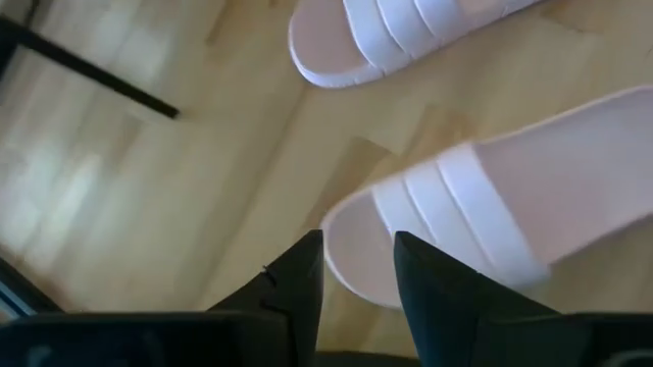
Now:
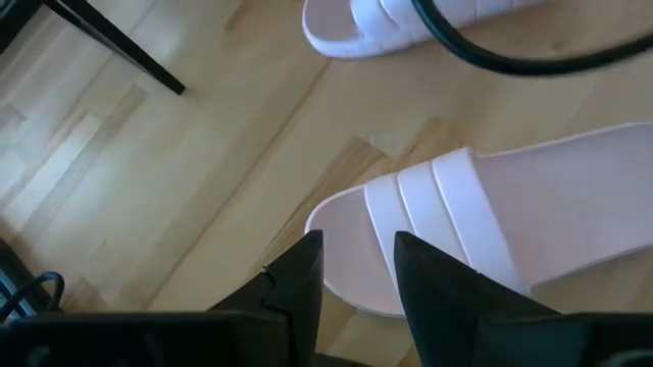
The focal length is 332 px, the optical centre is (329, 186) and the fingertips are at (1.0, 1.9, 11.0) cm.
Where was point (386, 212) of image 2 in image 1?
[397, 212]
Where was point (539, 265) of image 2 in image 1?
[552, 243]
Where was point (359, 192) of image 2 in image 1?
[368, 195]
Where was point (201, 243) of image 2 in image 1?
[222, 260]
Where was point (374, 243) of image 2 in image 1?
[388, 242]
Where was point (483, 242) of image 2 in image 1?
[495, 229]
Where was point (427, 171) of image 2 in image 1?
[433, 169]
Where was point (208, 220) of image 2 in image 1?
[225, 237]
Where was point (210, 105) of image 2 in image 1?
[205, 125]
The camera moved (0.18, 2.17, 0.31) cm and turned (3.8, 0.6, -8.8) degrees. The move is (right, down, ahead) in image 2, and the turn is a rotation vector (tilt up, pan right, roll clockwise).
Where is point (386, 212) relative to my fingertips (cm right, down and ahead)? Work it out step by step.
Match in image 1: (397, 212)
Lens distortion: small
With the camera's turn undone = (397, 212) rotated by (-3.8, -0.6, 8.8) degrees = (387, 244)
Disparity in y = 244 − 212 = 32 px
Pixels from centre = 244 − 186 = 58 px
Depth = (focal length × move down − pixels from centre × move ahead) ÷ disparity = (332 × 2.17 − 58 × 0.31) ÷ 32 = (720.44 − 17.98) ÷ 32 = 702.46 ÷ 32 = 22.0 cm
Right of the camera = (x − centre x) × depth ÷ focal length = (386 − 329) × 22.0 ÷ 332 = 3.8 cm
Down from the camera = (y − centre y) × depth ÷ focal length = (212 − 186) × 22.0 ÷ 332 = 1.7 cm
Offset = (right, down, depth) − fingertips = (3.8, 1.7, 22.0) − (1.0, 1.9, 11.0) = (2.8, -0.2, 11.0) cm
If I closed now, would that point be between the fingertips? no
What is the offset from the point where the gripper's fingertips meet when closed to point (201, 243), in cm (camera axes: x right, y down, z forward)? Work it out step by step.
Match in image 1: (222, 260)
Lens distortion: small
With the camera's turn undone = (222, 260) rotated by (-3.8, -0.6, 8.8) degrees = (204, 266)
Disparity in y = 266 − 243 = 23 px
Pixels from centre = 266 − 186 = 80 px
Depth = (focal length × move down − pixels from centre × move ahead) ÷ disparity = (332 × 2.17 − 80 × 0.31) ÷ 23 = (720.44 − 24.8) ÷ 23 = 695.64 ÷ 23 = 30.2 cm
Right of the camera = (x − centre x) × depth ÷ focal length = (201 − 329) × 30.2 ÷ 332 = -11.6 cm
Down from the camera = (y − centre y) × depth ÷ focal length = (243 − 186) × 30.2 ÷ 332 = 5.2 cm
Offset = (right, down, depth) − fingertips = (-11.6, 5.2, 30.2) − (1.0, 1.9, 11.0) = (-12.6, 3.3, 19.2) cm
If I closed now, would that point be between the fingertips? no
